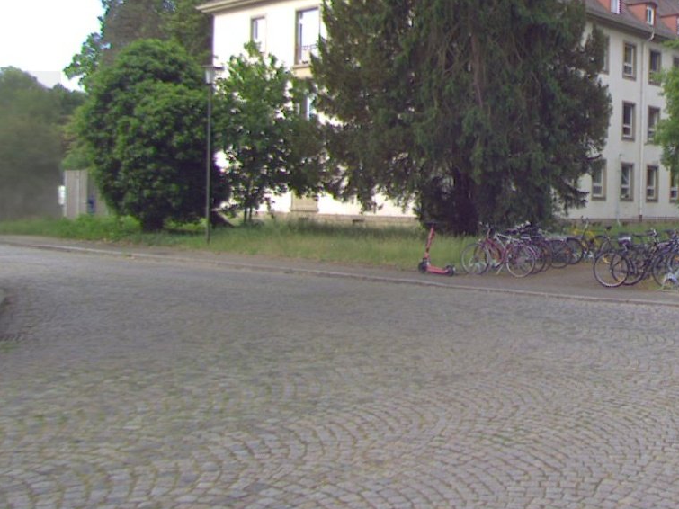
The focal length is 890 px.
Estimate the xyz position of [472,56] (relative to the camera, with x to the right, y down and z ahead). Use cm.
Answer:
(401, -579, 2663)

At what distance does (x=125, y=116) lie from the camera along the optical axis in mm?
31164

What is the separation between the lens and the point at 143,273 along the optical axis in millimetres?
19280

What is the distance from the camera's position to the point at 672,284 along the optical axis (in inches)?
639

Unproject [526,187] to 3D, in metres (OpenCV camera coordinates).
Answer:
(5.36, -1.84, 25.26)

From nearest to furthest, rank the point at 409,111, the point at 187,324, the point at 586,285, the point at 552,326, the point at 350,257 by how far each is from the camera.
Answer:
the point at 552,326, the point at 187,324, the point at 586,285, the point at 350,257, the point at 409,111

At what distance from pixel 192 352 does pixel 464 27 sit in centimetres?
1744

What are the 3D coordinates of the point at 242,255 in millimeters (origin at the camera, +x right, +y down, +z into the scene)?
(-2582, 18, 25936)

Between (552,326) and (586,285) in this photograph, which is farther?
(586,285)

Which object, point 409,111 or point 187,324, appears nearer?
point 187,324

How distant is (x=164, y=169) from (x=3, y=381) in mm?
22619

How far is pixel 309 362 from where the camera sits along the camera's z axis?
8731 millimetres

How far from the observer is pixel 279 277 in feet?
61.1

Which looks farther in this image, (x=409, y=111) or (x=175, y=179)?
(x=175, y=179)

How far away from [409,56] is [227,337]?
16.9 meters

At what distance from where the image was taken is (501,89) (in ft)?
81.3

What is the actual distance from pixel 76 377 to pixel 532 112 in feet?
62.4

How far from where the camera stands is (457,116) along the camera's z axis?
2528cm

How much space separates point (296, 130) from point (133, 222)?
7702 mm

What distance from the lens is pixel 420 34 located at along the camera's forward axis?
2560cm

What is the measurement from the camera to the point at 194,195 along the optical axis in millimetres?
31803

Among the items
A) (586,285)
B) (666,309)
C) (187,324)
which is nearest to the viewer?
(187,324)

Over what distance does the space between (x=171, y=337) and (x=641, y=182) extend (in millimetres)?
45377
